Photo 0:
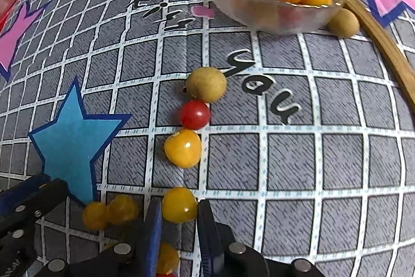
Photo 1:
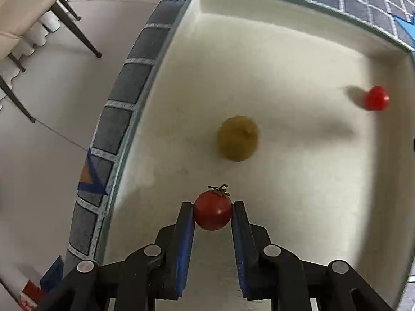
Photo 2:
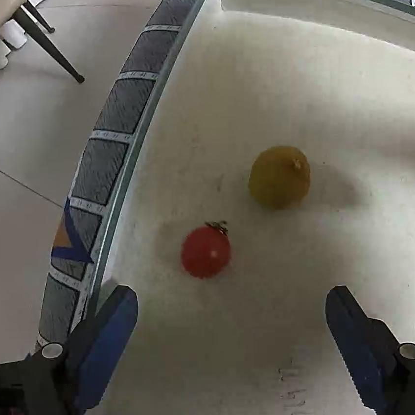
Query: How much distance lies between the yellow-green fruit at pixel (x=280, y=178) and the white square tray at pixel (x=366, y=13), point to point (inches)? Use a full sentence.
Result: The yellow-green fruit at pixel (x=280, y=178) and the white square tray at pixel (x=366, y=13) are 5.1 in apart.
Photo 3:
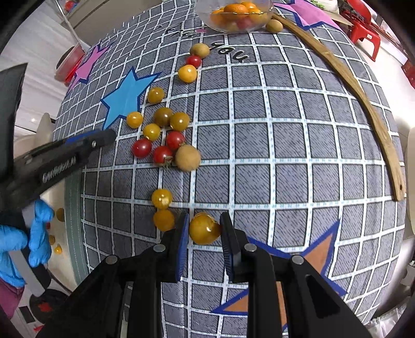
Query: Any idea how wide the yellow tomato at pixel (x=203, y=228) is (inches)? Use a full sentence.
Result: In reality, the yellow tomato at pixel (x=203, y=228) is 0.8 in wide.
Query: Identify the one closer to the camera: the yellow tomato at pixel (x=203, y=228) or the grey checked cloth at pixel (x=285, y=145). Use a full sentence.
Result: Looking at the yellow tomato at pixel (x=203, y=228) and the grey checked cloth at pixel (x=285, y=145), the camera sits closer to the yellow tomato.
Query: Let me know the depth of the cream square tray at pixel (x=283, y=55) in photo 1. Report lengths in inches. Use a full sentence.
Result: The estimated depth of the cream square tray at pixel (x=283, y=55) in photo 1 from the camera is 6.5 in.
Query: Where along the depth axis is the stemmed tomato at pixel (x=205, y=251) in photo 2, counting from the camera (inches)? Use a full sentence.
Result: Judging by eye, the stemmed tomato at pixel (x=205, y=251) in photo 2 is 4.8 in from the camera.
